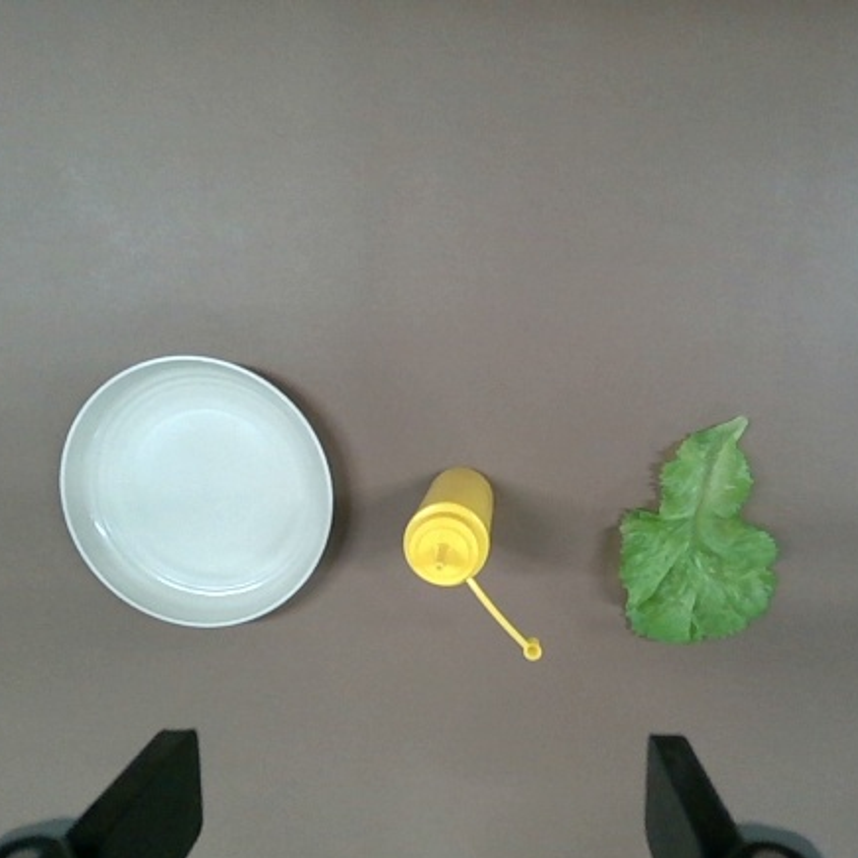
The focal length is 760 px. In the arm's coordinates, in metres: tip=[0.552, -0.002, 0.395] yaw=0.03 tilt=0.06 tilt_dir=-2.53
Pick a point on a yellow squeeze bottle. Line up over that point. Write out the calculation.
Yellow squeeze bottle: at (447, 532)
Where the gripper would land: (487, 483)
Offset right in the image ~ -0.017 m
Offset up in the image ~ -0.008 m
Image right, in the arm's axes = (cos(yaw), sin(yaw)) = (cos(0.03), sin(0.03)) = (1.000, 0.030)
Image up, in the arm's axes = (-sin(yaw), cos(yaw)) = (-0.030, 1.000)
Move = offset right * image right + offset up * image up = -0.017 * (1.000, 0.030) + (-0.008) * (-0.030, 1.000) = (-0.017, -0.009) m
Goal = tip + move = (0.552, -0.002) + (-0.017, -0.009) = (0.535, -0.011) m
Distance to move = sqrt((-0.017)**2 + (-0.009)**2) = 0.019 m
Already lined up (within 0.02 m)? 0.019 < 0.02, so yes
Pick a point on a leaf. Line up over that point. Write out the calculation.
Leaf: at (697, 575)
Where the gripper would land: (487, 483)
Offset right in the image ~ 0.149 m
Offset up in the image ~ -0.070 m
Image right, in the arm's axes = (cos(yaw), sin(yaw)) = (cos(0.03), sin(0.03)) = (1.000, 0.030)
Image up, in the arm's axes = (-sin(yaw), cos(yaw)) = (-0.030, 1.000)
Move = offset right * image right + offset up * image up = 0.149 * (1.000, 0.030) + (-0.070) * (-0.030, 1.000) = (0.151, -0.066) m
Goal = tip + move = (0.552, -0.002) + (0.151, -0.066) = (0.703, -0.068) m
Distance to move = sqrt(0.151**2 + (-0.066)**2) = 0.165 m
Already lined up (within 0.02 m)? 0.165 >= 0.02, so no
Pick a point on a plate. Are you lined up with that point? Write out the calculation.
Plate: at (193, 467)
Where the gripper would land: (487, 483)
Offset right in the image ~ -0.217 m
Offset up in the image ~ 0.008 m
Image right, in the arm's axes = (cos(yaw), sin(yaw)) = (cos(0.03), sin(0.03)) = (1.000, 0.030)
Image up, in the arm's axes = (-sin(yaw), cos(yaw)) = (-0.030, 1.000)
Move = offset right * image right + offset up * image up = -0.217 * (1.000, 0.030) + 0.008 * (-0.030, 1.000) = (-0.217, 0.001) m
Goal = tip + move = (0.552, -0.002) + (-0.217, 0.001) = (0.335, -0.001) m
Distance to move = sqrt((-0.217)**2 + 0.001**2) = 0.217 m
Lined up (within 0.02 m)? 0.217 >= 0.02, so no
